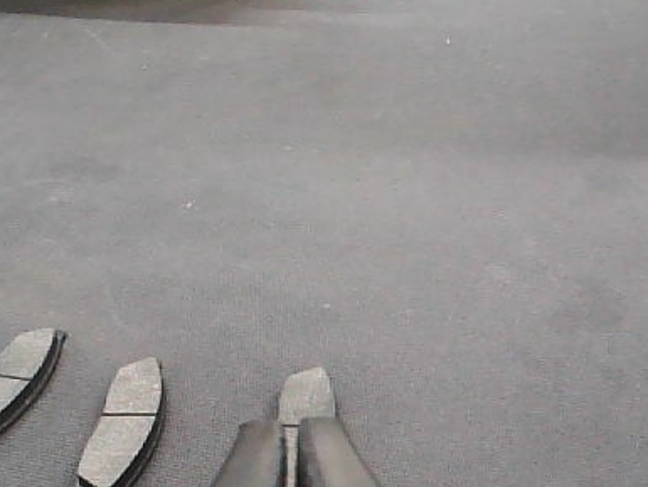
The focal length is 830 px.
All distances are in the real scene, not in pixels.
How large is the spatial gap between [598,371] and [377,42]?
0.573 meters

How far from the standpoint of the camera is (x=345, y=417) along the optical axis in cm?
47.5

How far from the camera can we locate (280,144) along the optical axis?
76.8 centimetres

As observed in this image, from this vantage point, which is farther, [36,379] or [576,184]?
[576,184]

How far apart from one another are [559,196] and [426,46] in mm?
350

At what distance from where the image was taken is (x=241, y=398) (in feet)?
1.612

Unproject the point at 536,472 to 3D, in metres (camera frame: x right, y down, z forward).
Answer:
(0.110, 0.120, 0.437)

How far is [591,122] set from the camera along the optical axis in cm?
77.4

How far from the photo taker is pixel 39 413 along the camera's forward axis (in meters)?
0.490

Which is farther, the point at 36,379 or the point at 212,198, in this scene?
the point at 212,198

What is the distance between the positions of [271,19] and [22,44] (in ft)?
1.015

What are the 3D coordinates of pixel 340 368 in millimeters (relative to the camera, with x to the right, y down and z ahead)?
(10, 77, 509)

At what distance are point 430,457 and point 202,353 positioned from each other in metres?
0.163

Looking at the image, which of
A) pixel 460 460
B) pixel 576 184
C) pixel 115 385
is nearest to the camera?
pixel 460 460

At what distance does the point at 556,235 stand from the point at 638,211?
72 millimetres

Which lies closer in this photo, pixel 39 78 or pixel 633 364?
pixel 633 364

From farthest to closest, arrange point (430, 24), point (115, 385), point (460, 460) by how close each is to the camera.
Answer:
point (430, 24), point (115, 385), point (460, 460)

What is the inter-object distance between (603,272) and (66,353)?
1.198 feet

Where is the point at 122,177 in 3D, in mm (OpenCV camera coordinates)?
(-178, -58, 727)

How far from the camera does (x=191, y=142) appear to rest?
78.0cm

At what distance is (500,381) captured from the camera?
1.619 feet

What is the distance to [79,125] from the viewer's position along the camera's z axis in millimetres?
821

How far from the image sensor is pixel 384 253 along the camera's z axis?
0.611 metres
